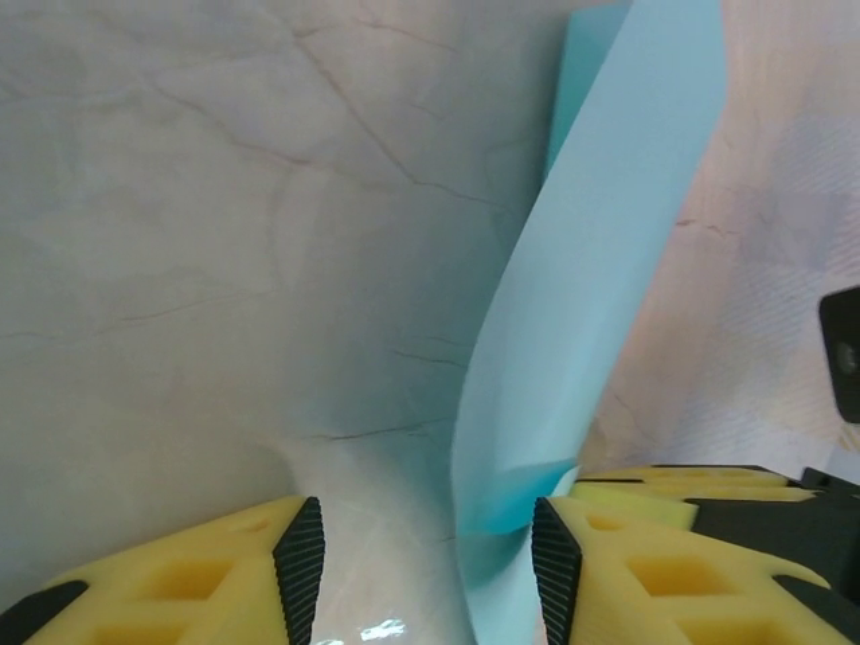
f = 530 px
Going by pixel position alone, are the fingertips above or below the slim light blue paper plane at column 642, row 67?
below
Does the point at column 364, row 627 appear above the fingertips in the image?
no
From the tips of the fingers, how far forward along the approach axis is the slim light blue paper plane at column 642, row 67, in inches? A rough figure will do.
2 inches
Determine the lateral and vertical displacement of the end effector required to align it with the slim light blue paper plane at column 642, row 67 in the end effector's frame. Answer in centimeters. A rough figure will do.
5 centimeters right and 7 centimeters up
